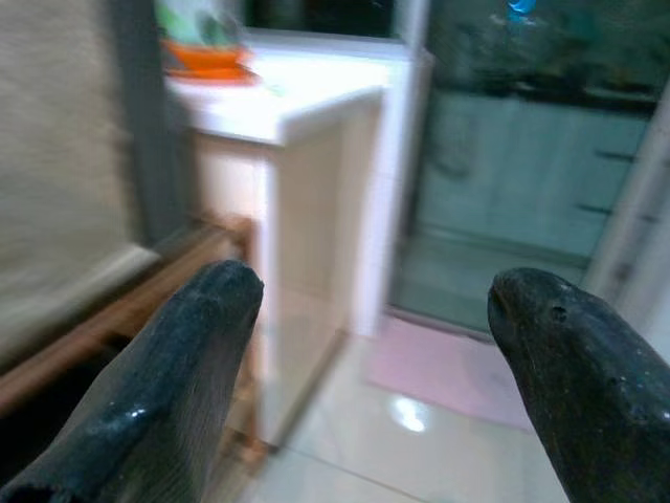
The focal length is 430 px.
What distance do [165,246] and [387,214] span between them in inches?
29.40

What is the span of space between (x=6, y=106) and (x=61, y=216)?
9.4 centimetres

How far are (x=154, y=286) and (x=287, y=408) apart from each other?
21.52 inches

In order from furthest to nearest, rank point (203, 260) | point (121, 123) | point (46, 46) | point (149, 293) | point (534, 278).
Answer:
1. point (203, 260)
2. point (149, 293)
3. point (121, 123)
4. point (46, 46)
5. point (534, 278)

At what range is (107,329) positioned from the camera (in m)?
0.41

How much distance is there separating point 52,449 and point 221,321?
0.098 feet

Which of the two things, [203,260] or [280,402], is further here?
[280,402]

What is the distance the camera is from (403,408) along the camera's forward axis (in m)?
1.12

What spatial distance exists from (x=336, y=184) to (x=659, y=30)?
2.649ft

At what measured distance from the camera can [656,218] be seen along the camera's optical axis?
3.514 feet

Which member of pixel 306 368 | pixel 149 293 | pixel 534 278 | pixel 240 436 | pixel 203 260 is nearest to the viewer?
pixel 534 278

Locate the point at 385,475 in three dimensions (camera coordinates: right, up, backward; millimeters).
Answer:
(116, -522, -952)

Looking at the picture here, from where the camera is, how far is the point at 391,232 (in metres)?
1.18

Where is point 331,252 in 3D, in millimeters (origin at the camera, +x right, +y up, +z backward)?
(-8, -12, -956)

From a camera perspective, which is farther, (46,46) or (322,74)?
(322,74)

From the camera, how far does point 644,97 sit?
1.01 metres

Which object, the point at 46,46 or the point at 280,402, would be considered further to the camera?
the point at 280,402

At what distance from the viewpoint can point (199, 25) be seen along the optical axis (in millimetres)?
853

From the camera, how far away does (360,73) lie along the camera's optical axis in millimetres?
1026

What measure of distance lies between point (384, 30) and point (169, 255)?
2.649 ft

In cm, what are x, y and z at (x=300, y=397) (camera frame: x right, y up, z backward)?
(-8.1, -36.2, -100.3)

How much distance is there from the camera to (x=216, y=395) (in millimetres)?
74

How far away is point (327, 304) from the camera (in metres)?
1.01
